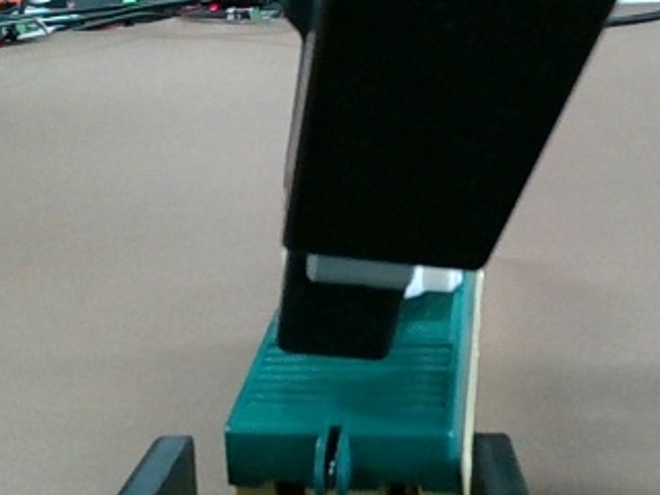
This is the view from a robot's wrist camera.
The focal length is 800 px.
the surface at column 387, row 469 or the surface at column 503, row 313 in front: The surface at column 387, row 469
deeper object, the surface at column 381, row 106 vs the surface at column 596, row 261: The surface at column 596, row 261
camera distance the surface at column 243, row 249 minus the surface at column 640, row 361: 8.6 cm
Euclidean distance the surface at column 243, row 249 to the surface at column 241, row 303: 3.7 cm
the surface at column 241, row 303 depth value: 25.1 cm
